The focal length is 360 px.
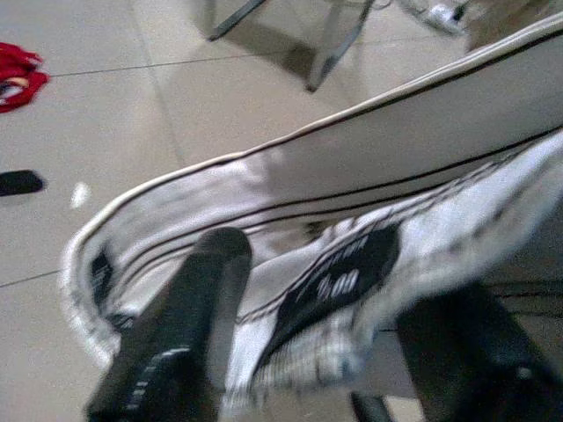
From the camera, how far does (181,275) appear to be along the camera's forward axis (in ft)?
0.234

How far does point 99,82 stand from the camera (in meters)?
0.947

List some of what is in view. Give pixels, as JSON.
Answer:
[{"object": "waistband", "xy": [352, 192]}]

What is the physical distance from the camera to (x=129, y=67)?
0.982 m

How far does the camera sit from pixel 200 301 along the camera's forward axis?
65 mm

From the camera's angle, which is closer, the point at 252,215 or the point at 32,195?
the point at 252,215

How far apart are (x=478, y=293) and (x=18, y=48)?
1.210 meters

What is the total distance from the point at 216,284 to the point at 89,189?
34.49 inches

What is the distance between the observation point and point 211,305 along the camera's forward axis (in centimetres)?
6.6

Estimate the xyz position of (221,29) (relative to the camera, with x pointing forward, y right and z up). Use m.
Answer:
(1.089, -0.190, 0.564)

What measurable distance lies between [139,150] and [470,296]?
92.8 cm

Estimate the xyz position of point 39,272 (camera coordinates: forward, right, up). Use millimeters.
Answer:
(721, -496, -124)

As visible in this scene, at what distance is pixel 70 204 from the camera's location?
2.634ft

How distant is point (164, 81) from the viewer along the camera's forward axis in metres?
0.982

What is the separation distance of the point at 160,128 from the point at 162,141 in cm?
3.8

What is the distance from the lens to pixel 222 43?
1078 mm
